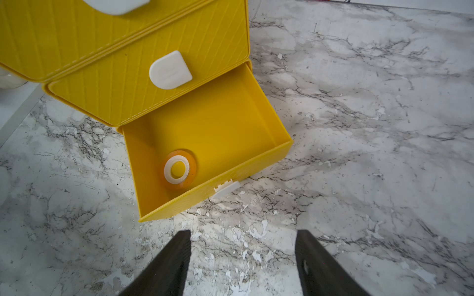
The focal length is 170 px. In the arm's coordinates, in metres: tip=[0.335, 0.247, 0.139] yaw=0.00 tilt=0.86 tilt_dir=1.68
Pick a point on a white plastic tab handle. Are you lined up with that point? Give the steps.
White plastic tab handle: pixel (170, 74)
Going straight down, the gripper lands at: (251, 230)
Error right in the image ≈ -0.072 m
Error up in the image ≈ 0.136 m
Image right, in the arm's axes = (cos(yaw), sin(yaw)) = (cos(0.00), sin(0.00)) = (1.000, 0.000)
Image up, in the arm's axes = (-sin(yaw), cos(yaw)) = (0.000, 1.000)
Move = error right * image right + error up * image up = -0.072 * (1.000, 0.000) + 0.136 * (0.000, 1.000) = (-0.072, 0.136) m
New position = tip + move = (0.335, 0.247) + (-0.072, 0.136) = (0.263, 0.383) m
Length of the move = sqrt((-0.072)^2 + 0.136^2) = 0.154 m
Lined up (within 0.02 m)? 0.154 >= 0.02, so no
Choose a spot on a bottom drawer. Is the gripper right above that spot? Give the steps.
Bottom drawer: pixel (223, 123)
Going straight down, the gripper lands at: (251, 230)
Error right in the image ≈ -0.042 m
Error up in the image ≈ 0.144 m
Image right, in the arm's axes = (cos(yaw), sin(yaw)) = (cos(0.00), sin(0.00)) = (1.000, 0.000)
Image up, in the arm's axes = (-sin(yaw), cos(yaw)) = (0.000, 1.000)
Move = error right * image right + error up * image up = -0.042 * (1.000, 0.000) + 0.144 * (0.000, 1.000) = (-0.042, 0.144) m
New position = tip + move = (0.335, 0.247) + (-0.042, 0.144) = (0.293, 0.391) m
Length of the move = sqrt((-0.042)^2 + 0.144^2) = 0.150 m
Lined up (within 0.02 m)? 0.150 >= 0.02, so no
